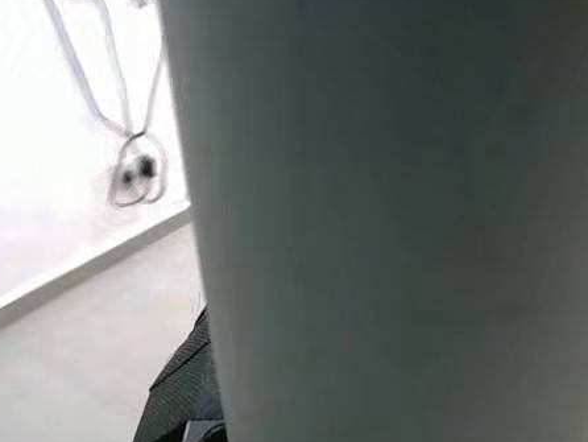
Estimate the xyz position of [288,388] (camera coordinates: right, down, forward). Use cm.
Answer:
(0.0, 1.6, 5.1)

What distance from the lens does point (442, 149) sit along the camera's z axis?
0.118ft

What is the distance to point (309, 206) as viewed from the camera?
4.0cm

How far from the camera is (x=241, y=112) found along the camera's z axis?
1.60 inches

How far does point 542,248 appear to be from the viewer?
3.9cm

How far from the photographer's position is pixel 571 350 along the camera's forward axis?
0.143 feet

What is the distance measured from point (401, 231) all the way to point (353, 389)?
0.70 inches

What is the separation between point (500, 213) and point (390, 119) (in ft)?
0.034

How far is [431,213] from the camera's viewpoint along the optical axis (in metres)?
0.038

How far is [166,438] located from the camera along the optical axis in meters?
0.065

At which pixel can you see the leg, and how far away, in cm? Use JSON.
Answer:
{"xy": [421, 211], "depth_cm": 3.8}

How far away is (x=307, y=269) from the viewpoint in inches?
1.69

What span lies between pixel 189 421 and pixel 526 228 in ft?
0.155

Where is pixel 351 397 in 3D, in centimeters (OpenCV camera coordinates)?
(0.5, 1.6, 4.9)

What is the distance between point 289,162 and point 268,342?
19mm
